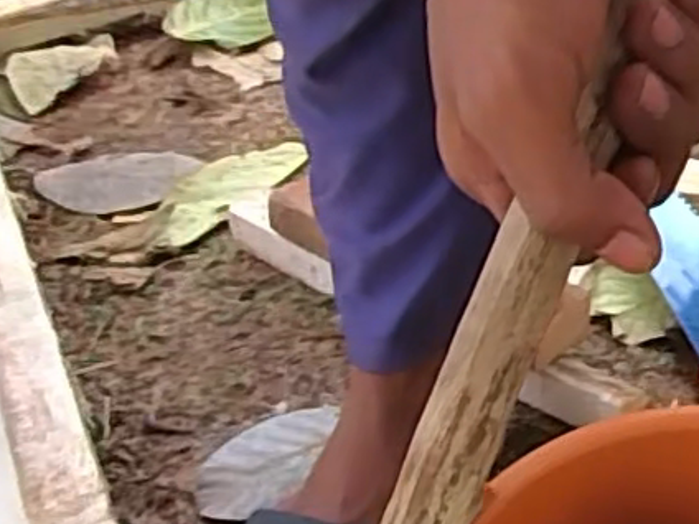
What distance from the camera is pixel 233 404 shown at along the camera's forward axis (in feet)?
2.24

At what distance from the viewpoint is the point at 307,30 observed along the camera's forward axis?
0.44m

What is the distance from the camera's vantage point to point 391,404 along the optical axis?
1.717ft

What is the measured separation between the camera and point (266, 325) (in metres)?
0.74

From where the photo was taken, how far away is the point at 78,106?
1051mm

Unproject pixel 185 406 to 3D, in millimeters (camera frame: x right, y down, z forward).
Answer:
(-109, 100, 692)

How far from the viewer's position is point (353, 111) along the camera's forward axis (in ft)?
1.47

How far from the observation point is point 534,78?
0.727 ft

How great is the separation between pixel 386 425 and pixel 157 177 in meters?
0.46

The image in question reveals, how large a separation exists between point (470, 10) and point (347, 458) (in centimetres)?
33.8

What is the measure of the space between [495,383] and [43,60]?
902 mm

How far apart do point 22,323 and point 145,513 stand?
0.14 metres

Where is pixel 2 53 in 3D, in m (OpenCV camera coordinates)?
(-0.343, -0.209, 1.068)

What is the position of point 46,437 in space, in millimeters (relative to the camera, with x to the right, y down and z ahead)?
(-159, 95, 553)

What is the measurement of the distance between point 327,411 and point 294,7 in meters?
0.31

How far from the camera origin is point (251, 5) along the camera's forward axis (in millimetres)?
1145

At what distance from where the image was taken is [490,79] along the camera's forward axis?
0.736ft
